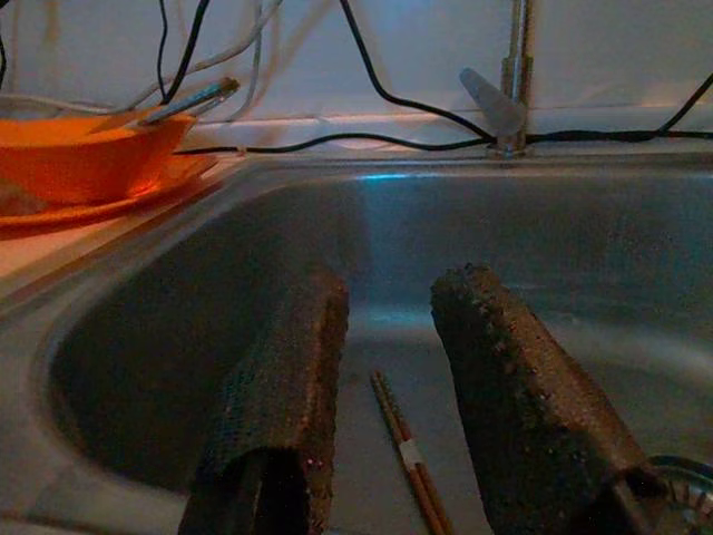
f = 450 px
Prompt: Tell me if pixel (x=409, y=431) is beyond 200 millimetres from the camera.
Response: yes

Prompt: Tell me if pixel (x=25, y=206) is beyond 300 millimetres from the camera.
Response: yes

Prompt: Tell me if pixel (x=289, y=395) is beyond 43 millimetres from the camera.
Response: yes

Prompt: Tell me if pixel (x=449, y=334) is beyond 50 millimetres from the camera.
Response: yes

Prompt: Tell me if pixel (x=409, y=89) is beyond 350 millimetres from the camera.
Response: yes

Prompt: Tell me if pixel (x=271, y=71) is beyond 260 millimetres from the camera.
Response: yes

